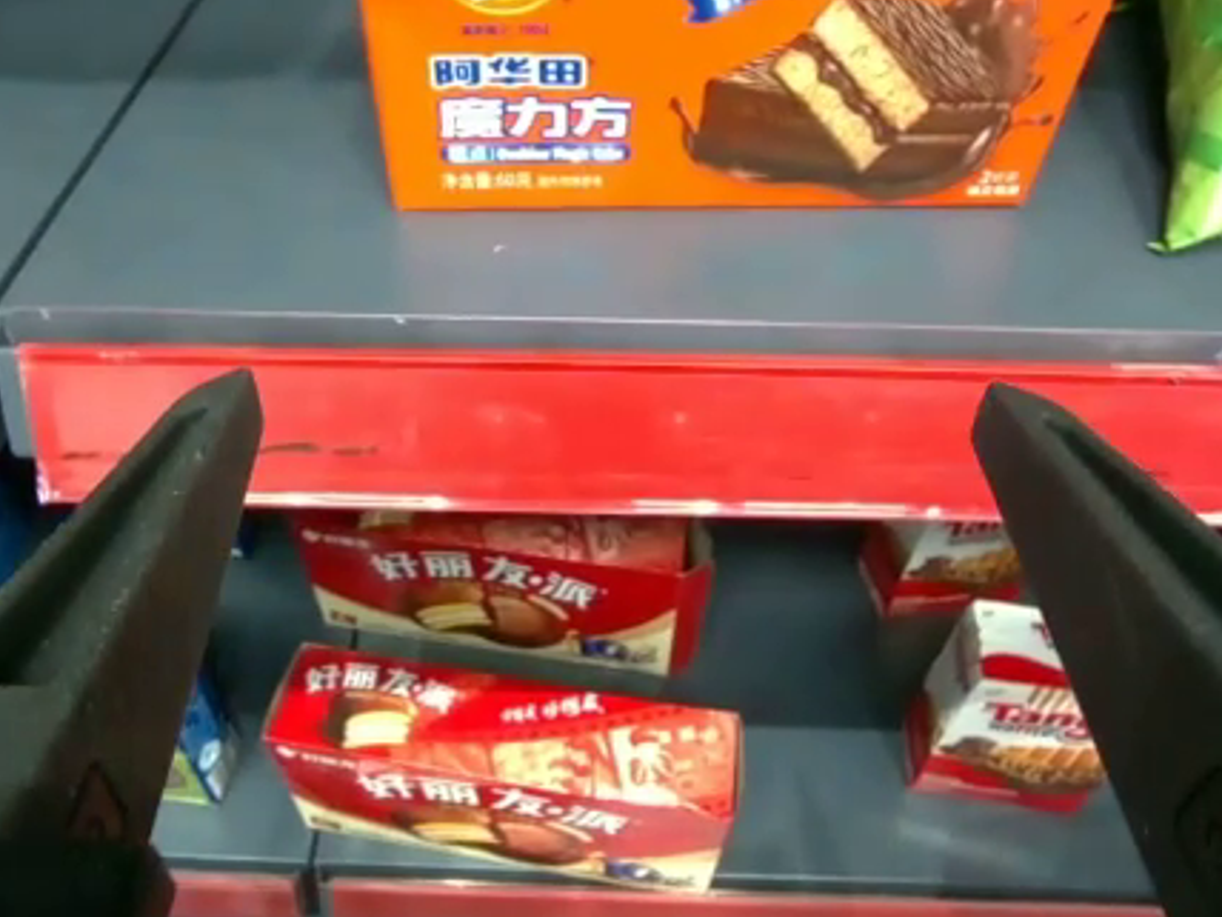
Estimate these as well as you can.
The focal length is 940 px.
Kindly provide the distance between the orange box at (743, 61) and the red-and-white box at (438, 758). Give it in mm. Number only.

373

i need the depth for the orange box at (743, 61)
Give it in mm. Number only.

232

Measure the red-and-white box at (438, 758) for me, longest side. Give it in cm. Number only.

24

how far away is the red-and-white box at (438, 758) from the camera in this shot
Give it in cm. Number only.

48

